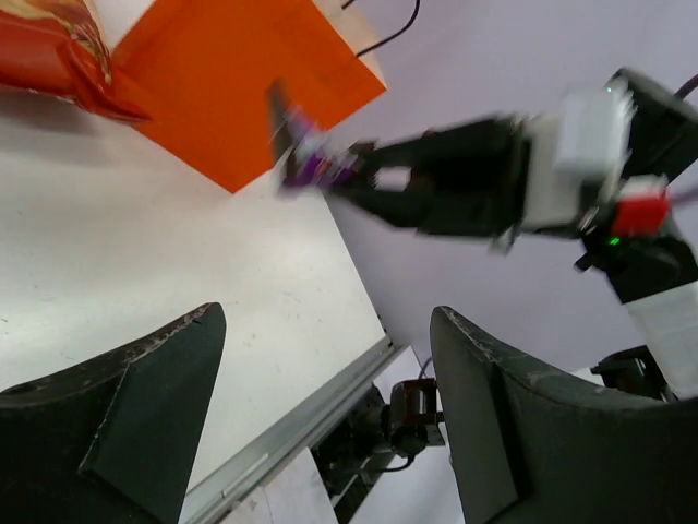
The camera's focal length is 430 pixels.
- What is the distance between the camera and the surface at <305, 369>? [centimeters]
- 60.2 cm
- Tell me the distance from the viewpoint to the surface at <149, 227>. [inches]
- 18.9 in
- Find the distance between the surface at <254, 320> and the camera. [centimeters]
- 55.9 cm
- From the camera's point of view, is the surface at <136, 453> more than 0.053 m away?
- yes
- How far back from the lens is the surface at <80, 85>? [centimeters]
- 36.8 cm
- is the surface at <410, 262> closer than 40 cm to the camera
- no
